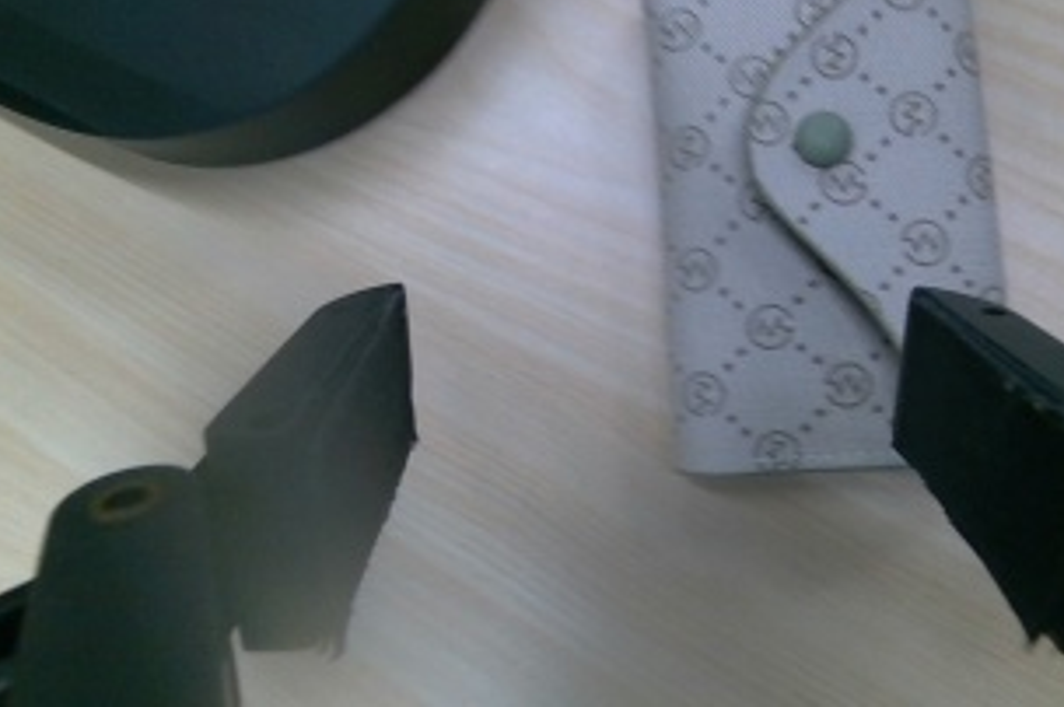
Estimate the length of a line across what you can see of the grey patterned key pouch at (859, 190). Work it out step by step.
True span ≈ 6.0 cm
Opposite edges: (663, 205), (988, 181)
Apparent span = sqrt((988 - 663)^2 + (205 - 181)^2) = 326 px
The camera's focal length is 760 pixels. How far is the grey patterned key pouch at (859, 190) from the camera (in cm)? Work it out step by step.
Distance = focal length * true span / apparent span = 760 * 6.0 / 326 = 14.0 cm
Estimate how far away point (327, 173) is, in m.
0.183
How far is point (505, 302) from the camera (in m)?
0.175
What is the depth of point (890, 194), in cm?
13.9
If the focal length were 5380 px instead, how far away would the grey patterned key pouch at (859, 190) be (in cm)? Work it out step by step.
Distance = focal length * true span / apparent span = 5380 * 6.0 / 326 = 99.0 cm
